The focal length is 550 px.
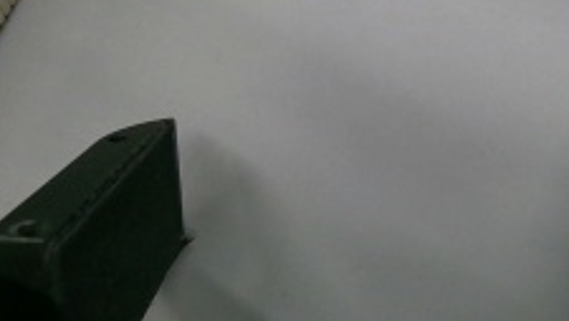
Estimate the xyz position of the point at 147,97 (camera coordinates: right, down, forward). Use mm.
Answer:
(-29, -14, 122)

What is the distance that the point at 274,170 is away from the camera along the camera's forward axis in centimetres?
11.2

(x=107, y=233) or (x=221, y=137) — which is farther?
(x=221, y=137)

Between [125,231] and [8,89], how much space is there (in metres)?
0.07

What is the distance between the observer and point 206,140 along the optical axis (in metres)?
0.12

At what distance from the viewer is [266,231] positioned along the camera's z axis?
10.8 centimetres

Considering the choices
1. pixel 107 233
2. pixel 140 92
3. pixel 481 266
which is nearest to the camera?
pixel 107 233

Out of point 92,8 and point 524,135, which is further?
point 92,8

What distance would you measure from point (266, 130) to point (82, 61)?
46 mm

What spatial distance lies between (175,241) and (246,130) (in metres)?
0.03

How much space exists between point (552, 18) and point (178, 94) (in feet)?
0.28

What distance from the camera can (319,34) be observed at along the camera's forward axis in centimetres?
12.2

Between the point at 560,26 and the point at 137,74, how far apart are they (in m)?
0.10

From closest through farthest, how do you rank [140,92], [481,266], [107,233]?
[107,233] → [481,266] → [140,92]

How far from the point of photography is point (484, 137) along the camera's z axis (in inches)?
4.26

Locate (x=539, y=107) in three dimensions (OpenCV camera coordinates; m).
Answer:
(0.053, -0.011, 0.109)

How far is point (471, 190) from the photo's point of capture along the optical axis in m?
0.10

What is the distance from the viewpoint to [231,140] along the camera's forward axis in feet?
0.38

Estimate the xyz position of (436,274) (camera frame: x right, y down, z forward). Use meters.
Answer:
(0.028, 0.021, 0.100)

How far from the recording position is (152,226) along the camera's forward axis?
0.263 ft

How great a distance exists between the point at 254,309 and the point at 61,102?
0.204 ft

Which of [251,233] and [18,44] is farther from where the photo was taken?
[18,44]

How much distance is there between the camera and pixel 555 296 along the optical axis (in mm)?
96
